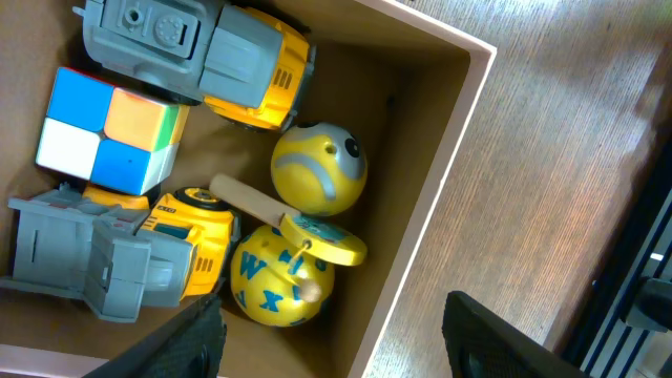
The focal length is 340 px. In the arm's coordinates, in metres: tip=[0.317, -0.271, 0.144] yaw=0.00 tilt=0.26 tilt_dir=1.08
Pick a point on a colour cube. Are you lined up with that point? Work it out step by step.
Colour cube: pixel (112, 129)
Spot straight below the gripper: (313, 210)
Offset right in the picture: about -0.099 m
Offset up in the picture: about 0.044 m
Picture right, in the arm's axes = (cos(yaw), sin(yaw)) = (cos(0.00), sin(0.00)) = (1.000, 0.000)
Picture up, in the arm's axes = (-sin(yaw), cos(yaw)) = (0.000, 1.000)
Move = offset right * picture right + offset up * picture up = -0.099 * (1.000, 0.000) + 0.044 * (0.000, 1.000) = (-0.099, 0.044) m
New position = tip + move = (0.317, -0.271) + (-0.099, 0.044) = (0.218, -0.227) m
Length of the move = sqrt((-0.099)^2 + 0.044^2) = 0.108 m
Lined up (within 0.02 m)? 0.108 >= 0.02, so no
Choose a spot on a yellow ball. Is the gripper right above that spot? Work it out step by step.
Yellow ball: pixel (269, 290)
Spot straight below the gripper: (313, 210)
Offset right in the picture: about -0.025 m
Offset up in the picture: about -0.042 m
Picture right, in the arm's axes = (cos(yaw), sin(yaw)) = (cos(0.00), sin(0.00)) = (1.000, 0.000)
Picture up, in the arm's axes = (-sin(yaw), cos(yaw)) = (0.000, 1.000)
Move = offset right * picture right + offset up * picture up = -0.025 * (1.000, 0.000) + (-0.042) * (0.000, 1.000) = (-0.025, -0.042) m
New position = tip + move = (0.317, -0.271) + (-0.025, -0.042) = (0.292, -0.313) m
Length of the move = sqrt((-0.025)^2 + (-0.042)^2) = 0.049 m
Lined up (within 0.02 m)? 0.049 >= 0.02, so no
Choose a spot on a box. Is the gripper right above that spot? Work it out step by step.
Box: pixel (372, 47)
Spot straight below the gripper: (313, 210)
Offset right in the picture: about 0.033 m
Offset up in the picture: about 0.089 m
Picture right, in the arm's axes = (cos(yaw), sin(yaw)) = (cos(0.00), sin(0.00)) = (1.000, 0.000)
Picture up, in the arm's axes = (-sin(yaw), cos(yaw)) = (0.000, 1.000)
Move = offset right * picture right + offset up * picture up = 0.033 * (1.000, 0.000) + 0.089 * (0.000, 1.000) = (0.033, 0.089) m
New position = tip + move = (0.317, -0.271) + (0.033, 0.089) = (0.350, -0.182) m
Length of the move = sqrt(0.033^2 + 0.089^2) = 0.095 m
Lined up (within 0.02 m)? 0.095 >= 0.02, so no
